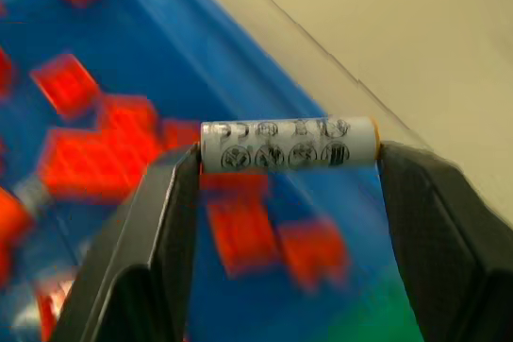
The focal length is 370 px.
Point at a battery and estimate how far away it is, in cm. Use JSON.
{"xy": [289, 145], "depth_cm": 9.8}
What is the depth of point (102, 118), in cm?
22.1
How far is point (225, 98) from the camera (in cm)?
23.6
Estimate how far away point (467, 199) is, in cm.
6.7
